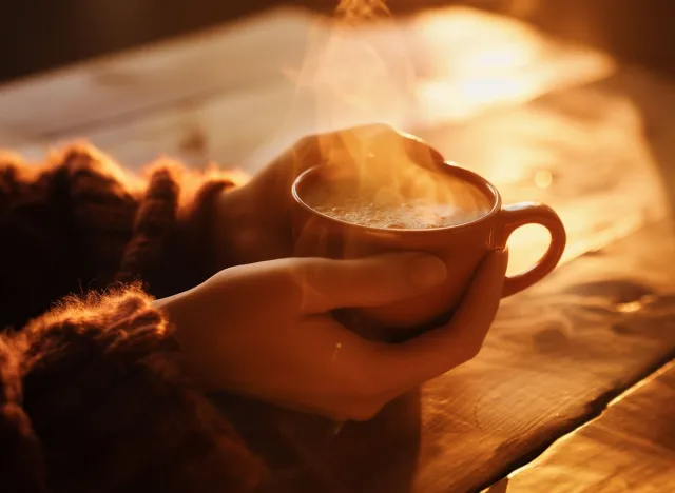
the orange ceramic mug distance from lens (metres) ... 0.483
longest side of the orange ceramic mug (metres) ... 0.118
